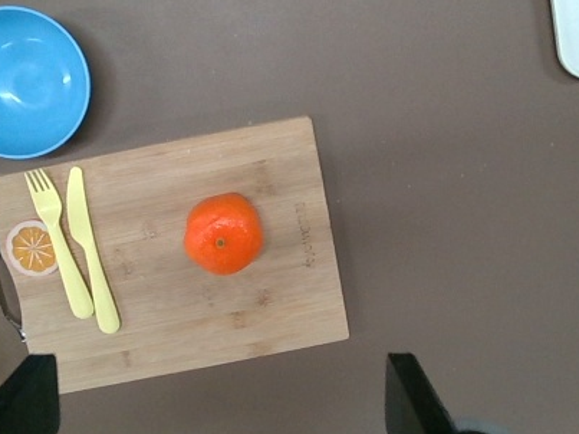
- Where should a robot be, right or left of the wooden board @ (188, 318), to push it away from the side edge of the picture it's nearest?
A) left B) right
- A
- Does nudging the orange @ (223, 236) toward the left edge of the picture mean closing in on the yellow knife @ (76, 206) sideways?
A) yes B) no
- A
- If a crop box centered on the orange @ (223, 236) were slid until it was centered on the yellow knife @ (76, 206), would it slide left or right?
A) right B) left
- B
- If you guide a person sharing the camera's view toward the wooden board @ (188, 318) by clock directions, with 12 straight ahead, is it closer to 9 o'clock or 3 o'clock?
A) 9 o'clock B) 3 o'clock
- A
